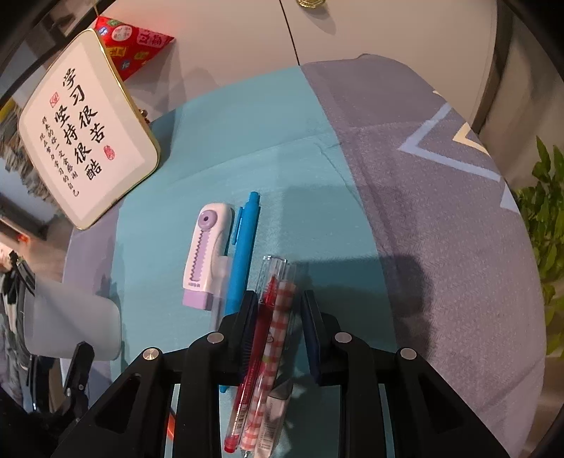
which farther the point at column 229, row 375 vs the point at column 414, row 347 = The point at column 414, row 347.
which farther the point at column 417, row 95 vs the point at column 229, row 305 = The point at column 417, row 95.
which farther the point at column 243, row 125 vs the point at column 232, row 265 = The point at column 243, row 125.
